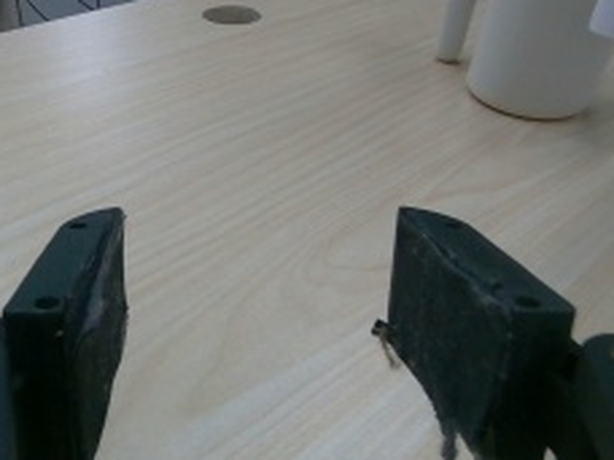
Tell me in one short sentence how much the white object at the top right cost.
I can't tell its cost from the photo.
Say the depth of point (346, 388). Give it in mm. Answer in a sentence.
It's 195 millimeters away.
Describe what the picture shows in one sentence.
Two dark, worn gripper fingers are held open over a light wood-grained surface, with a white rounded object at the top right and a round grey spot near the top.
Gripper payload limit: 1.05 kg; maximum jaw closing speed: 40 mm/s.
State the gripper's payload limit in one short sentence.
The gripper's payload limit is 1.05 kg.
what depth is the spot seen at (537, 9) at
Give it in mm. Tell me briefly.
Around 325 millimeters.
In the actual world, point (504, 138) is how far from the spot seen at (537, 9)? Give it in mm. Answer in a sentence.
That's roughly 69 millimeters.
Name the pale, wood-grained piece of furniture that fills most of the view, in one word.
Table
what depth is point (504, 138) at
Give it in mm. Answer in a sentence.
I'd say 344 millimeters.
